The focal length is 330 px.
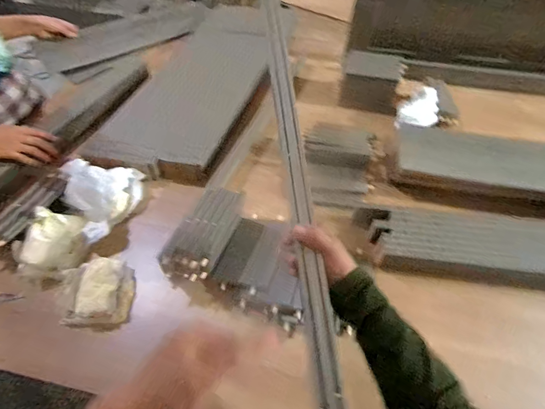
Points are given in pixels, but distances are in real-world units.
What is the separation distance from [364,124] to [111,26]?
40.21 inches

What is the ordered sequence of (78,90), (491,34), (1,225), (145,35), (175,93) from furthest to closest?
(145,35), (491,34), (78,90), (175,93), (1,225)

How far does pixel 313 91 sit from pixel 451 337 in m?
0.774

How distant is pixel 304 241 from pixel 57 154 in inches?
27.89

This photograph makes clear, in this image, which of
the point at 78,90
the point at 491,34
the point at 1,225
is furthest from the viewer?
the point at 491,34

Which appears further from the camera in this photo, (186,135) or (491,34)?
(491,34)

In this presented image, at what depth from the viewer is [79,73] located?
1.028m

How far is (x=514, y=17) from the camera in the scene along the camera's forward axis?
3.411 ft

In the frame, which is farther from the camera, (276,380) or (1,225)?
(1,225)

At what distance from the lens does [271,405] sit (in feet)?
1.654

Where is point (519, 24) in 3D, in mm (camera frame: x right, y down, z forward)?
(796, -581, 1050)

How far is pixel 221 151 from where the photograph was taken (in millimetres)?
837

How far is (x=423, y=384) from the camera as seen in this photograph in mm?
341

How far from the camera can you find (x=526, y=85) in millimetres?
1134

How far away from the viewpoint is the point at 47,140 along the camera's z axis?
0.779 m

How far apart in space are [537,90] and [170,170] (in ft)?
4.109

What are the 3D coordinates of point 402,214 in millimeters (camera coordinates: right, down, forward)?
(277, 22, 695)

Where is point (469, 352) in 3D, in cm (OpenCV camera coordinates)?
(41.4, 31.2, 68.5)

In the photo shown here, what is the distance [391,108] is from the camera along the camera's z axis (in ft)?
3.117

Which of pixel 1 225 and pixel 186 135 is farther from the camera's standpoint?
pixel 186 135

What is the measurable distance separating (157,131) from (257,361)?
0.600 m

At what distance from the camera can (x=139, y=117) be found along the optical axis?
817mm

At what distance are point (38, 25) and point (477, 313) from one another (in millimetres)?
1488
